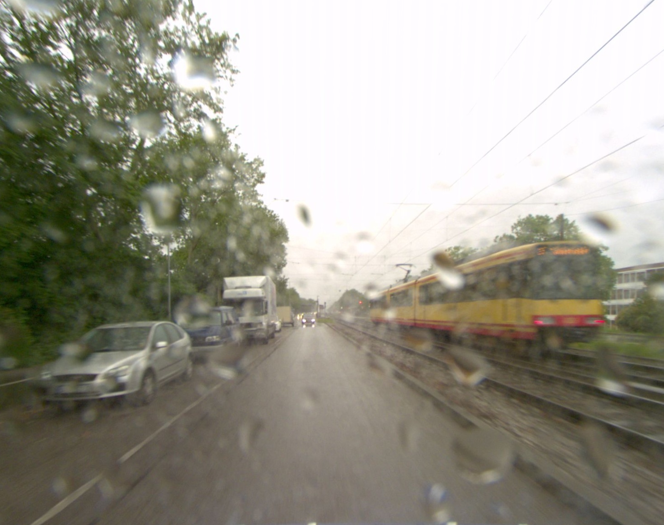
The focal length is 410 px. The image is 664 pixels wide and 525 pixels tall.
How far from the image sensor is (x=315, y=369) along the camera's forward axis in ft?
38.8

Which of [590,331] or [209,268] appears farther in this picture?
[209,268]

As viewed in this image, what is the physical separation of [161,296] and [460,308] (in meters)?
19.4

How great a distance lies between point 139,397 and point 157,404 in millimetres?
1209

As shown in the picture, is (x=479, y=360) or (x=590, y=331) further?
(x=479, y=360)

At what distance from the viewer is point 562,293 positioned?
1216 cm

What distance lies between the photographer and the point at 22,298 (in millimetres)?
12198

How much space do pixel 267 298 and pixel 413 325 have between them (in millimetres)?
9417

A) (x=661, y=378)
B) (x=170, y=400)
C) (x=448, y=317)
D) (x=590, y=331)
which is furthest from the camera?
(x=448, y=317)

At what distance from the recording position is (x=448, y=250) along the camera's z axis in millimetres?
79990

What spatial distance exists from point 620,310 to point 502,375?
3.55 meters

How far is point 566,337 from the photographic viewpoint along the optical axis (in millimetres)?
11337

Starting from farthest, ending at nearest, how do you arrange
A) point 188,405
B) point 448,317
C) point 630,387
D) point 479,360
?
point 448,317
point 479,360
point 630,387
point 188,405

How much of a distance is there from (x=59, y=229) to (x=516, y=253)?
14.9m

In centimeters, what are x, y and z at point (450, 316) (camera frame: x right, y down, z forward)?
(529, 248, 1875)

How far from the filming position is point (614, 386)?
30.2 feet

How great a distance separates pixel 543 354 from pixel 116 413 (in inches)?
454

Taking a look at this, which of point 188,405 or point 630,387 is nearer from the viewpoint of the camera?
point 188,405

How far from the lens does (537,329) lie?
459 inches

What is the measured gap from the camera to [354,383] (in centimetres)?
949

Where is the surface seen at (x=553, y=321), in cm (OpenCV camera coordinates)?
(586, 162, 1121)

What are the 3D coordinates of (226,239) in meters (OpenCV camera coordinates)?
(-10.49, -2.11, 40.90)

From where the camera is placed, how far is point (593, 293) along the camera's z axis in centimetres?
1277
